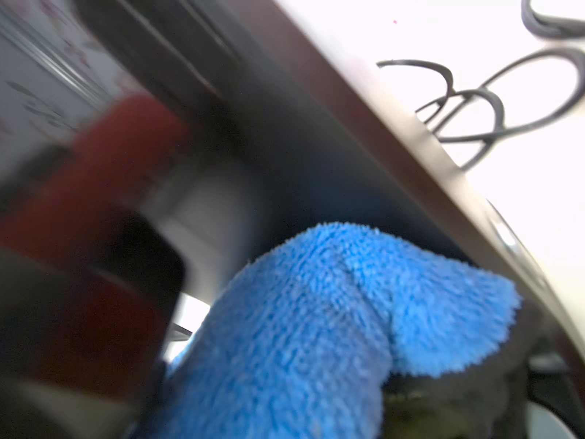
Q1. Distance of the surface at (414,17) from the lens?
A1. 0.384 metres

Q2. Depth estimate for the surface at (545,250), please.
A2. 0.116 metres

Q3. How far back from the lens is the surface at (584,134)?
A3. 0.127 metres

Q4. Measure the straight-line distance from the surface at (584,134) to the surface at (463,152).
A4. 0.063 metres

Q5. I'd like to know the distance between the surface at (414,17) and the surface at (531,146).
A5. 0.360 metres

